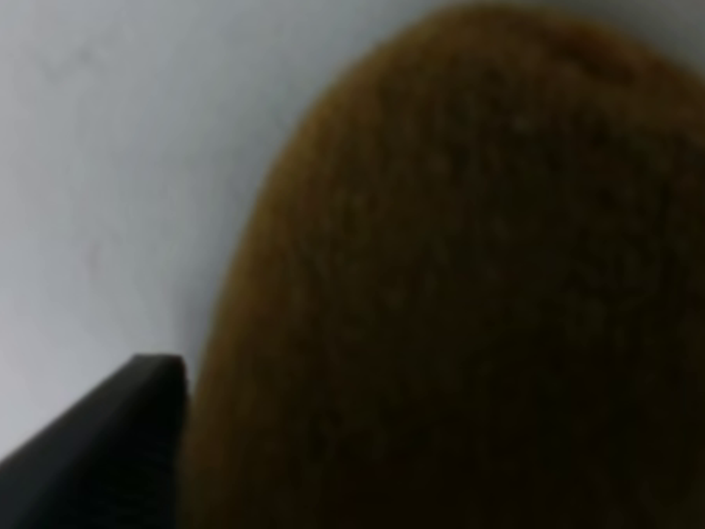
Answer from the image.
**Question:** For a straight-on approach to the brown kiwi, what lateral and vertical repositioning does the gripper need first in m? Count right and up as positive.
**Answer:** [+0.001, +0.026]

